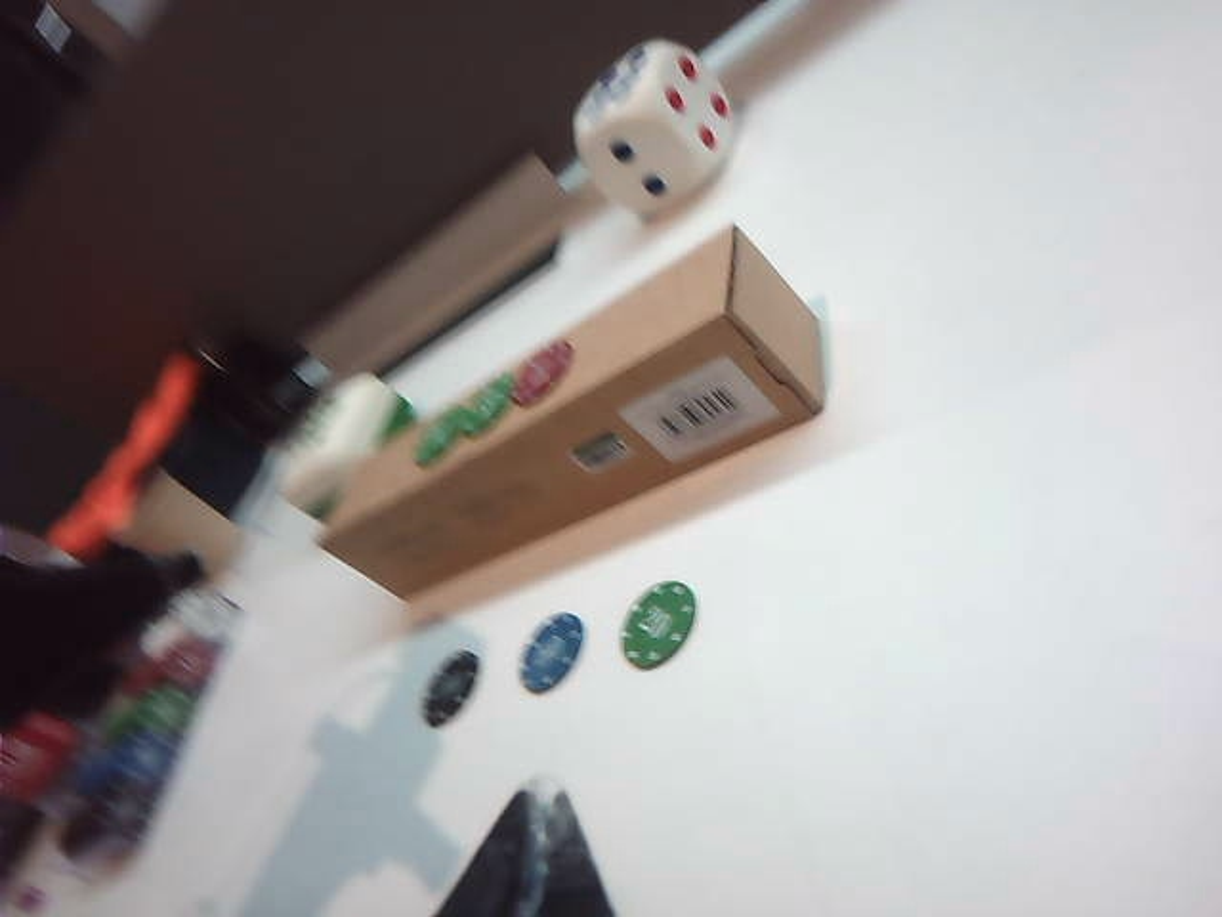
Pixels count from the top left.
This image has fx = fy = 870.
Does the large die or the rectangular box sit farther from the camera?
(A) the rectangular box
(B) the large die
(B) the large die
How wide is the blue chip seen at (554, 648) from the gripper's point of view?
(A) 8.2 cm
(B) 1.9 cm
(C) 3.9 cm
(C) 3.9 cm
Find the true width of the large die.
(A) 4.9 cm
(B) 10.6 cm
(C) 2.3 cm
(B) 10.6 cm
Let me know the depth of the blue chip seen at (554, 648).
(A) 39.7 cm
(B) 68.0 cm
(A) 39.7 cm
